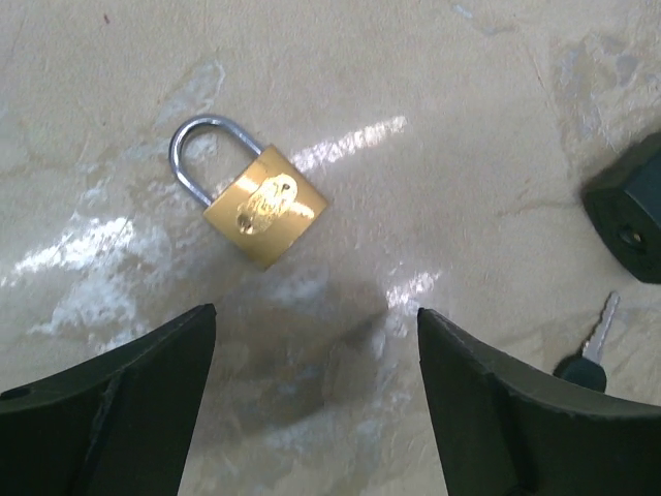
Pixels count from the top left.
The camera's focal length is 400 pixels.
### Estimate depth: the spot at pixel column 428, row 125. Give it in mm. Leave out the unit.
171

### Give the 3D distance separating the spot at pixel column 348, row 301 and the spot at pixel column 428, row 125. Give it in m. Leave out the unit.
0.082

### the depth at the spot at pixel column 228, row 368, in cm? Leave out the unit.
15.8

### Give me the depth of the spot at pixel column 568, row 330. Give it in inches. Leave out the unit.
7.6

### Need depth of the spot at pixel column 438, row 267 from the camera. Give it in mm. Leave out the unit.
176

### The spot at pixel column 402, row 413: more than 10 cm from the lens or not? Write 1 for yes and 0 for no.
1

